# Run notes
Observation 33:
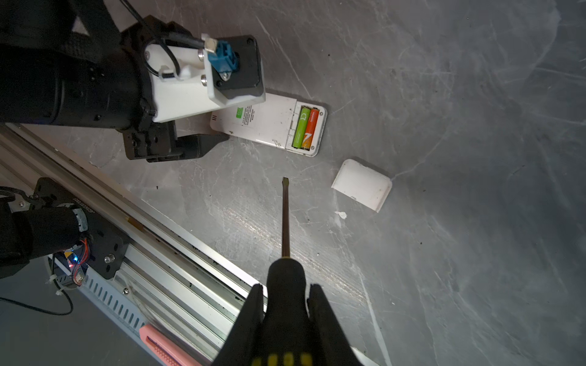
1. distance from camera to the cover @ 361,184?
Roughly 22.7cm.
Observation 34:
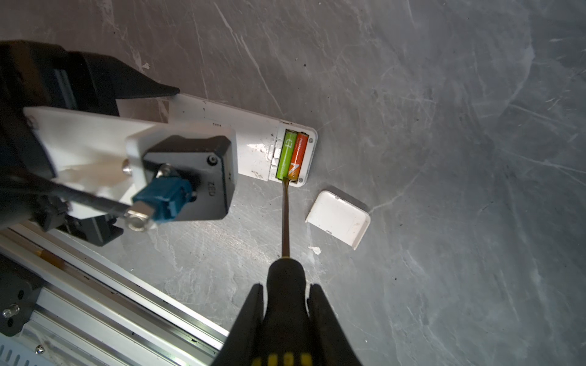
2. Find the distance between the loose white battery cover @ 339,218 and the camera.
I'd say 20.9cm.
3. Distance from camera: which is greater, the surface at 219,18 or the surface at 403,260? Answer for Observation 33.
The surface at 219,18, by depth.
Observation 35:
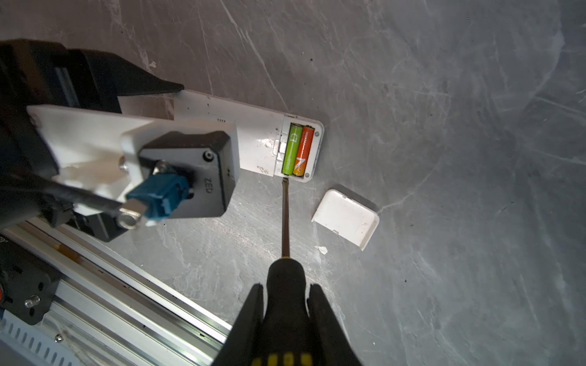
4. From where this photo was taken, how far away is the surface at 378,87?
The depth is 19.1cm.
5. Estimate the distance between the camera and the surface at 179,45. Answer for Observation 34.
20.9cm or so.
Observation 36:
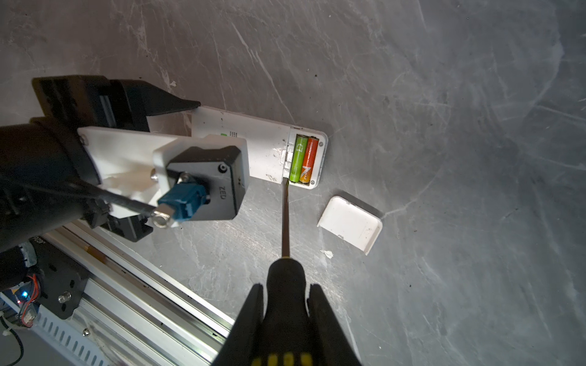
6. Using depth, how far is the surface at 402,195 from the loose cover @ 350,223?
Approximately 5.7cm.
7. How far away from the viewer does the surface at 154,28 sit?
23.8cm from the camera.
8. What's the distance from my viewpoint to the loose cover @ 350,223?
21.2cm.
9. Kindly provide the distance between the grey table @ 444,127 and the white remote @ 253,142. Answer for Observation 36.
About 18.3cm, straight-line.
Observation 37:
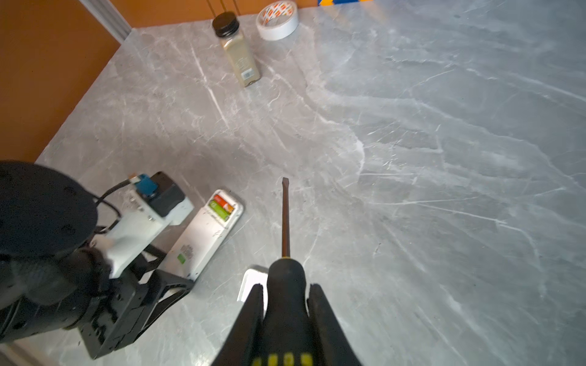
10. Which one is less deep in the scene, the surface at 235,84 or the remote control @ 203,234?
That would be the remote control @ 203,234.
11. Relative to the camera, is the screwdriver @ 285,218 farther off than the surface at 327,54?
No.
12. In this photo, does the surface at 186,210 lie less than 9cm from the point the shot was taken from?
No.
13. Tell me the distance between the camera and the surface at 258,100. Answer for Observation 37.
Depth: 38.9cm.
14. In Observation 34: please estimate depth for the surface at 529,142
Around 19.5cm.
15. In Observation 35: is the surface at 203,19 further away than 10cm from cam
Yes.
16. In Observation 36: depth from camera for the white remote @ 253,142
I'd estimate 20.2cm.
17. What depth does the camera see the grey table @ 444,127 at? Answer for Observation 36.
19.5cm.
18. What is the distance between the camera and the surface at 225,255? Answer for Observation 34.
Roughly 21.9cm.
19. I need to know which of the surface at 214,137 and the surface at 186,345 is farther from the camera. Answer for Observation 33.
The surface at 186,345 is the more distant one.
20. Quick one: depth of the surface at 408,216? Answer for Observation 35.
I'd estimate 19.8cm.
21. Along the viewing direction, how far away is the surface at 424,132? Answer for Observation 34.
Roughly 20.0cm from the viewpoint.
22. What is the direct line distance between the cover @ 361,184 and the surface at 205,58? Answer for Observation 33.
The distance is about 18.4cm.
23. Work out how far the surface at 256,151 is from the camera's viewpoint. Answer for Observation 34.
Roughly 19.5cm from the viewpoint.
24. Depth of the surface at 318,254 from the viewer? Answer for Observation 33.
I'd say 24.5cm.
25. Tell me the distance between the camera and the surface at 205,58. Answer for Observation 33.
The surface at 205,58 sits about 14.6cm away.
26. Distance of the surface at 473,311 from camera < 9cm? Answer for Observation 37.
No.
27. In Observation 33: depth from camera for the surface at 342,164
About 22.9cm.
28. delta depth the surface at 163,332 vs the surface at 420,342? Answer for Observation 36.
Around 5.1cm, I think.
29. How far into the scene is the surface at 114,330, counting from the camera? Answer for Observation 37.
Around 17.8cm.
